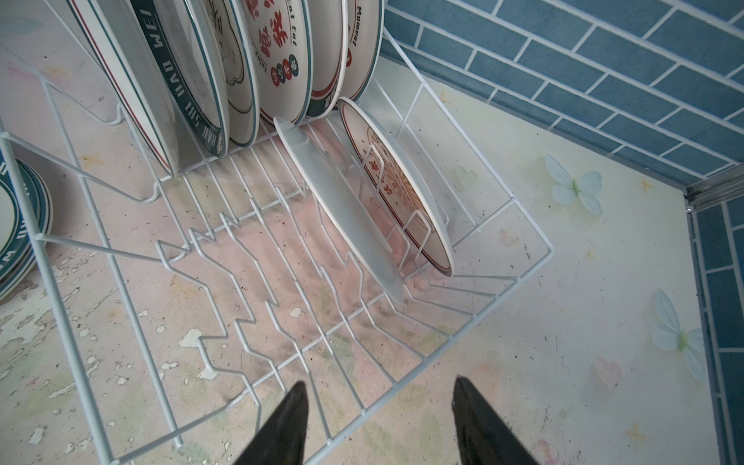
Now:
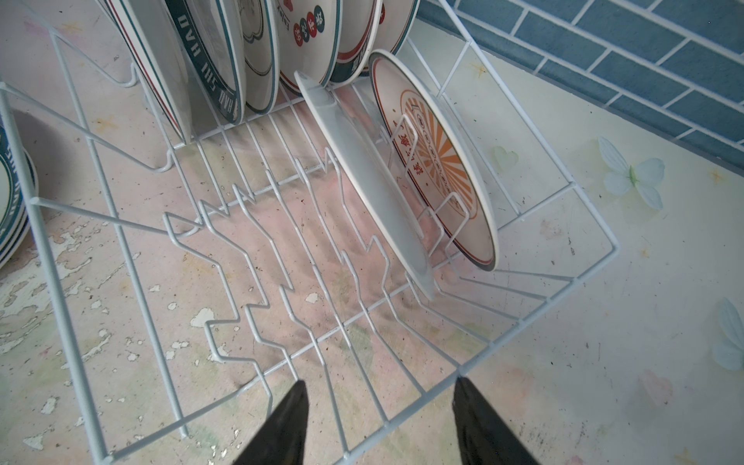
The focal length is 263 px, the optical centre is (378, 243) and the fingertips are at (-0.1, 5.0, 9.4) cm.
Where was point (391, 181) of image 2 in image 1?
[359, 204]
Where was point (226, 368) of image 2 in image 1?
[215, 385]
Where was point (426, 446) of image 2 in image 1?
[407, 443]
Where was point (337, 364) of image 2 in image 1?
[321, 373]
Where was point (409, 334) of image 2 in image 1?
[387, 339]
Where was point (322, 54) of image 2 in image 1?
[297, 95]
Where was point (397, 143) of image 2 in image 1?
[368, 168]
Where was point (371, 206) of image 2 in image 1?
[341, 227]
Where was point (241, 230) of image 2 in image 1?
[226, 253]
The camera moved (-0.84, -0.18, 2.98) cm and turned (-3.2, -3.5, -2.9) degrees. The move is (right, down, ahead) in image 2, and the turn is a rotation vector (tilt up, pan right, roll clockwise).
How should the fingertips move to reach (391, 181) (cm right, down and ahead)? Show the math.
In image 1: (359, 204)
Lens distortion: small
Corrected for the turn = (359, 204) rotated by (3.2, 3.5, 2.9) degrees = (377, 188)
Parallax in x = 377 - 391 = -14 px
Pixels from centre = 377 - 378 = -1 px
Depth = (focal length * move right - pixels from centre * move ahead) / parallax = (263 * (-0.84) - (-1) * 2.98) / (-14) = (-220.92 - (-2.98)) / (-14) = -217.94 / (-14) = 15.6 cm
Right of the camera ≈ 0.8 cm
Down from the camera ≈ -3.4 cm
Offset = (right, down, depth) - fingertips = (0.8, -3.4, 15.6) - (-0.1, 5.0, 9.4) = (0.9, -8.4, 6.2) cm
If I closed now, would that point be between the fingertips? no
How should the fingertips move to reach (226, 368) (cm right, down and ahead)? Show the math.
In image 1: (215, 385)
Lens distortion: small, but non-square pixels can throw off triangulation
Depth ≈ 24.2 cm
Right of the camera ≈ -14.1 cm
Down from the camera ≈ 10.8 cm
Offset = (right, down, depth) - fingertips = (-14.1, 10.8, 24.2) - (-0.1, 5.0, 9.4) = (-14.0, 5.8, 14.8) cm
If I closed now, would that point be between the fingertips? no
